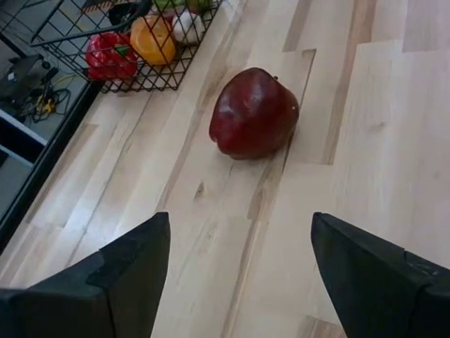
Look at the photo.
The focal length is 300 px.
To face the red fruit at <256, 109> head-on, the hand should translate 2.5 cm right and 1.7 cm up.
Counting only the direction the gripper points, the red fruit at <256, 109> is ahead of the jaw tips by 16.6 cm.
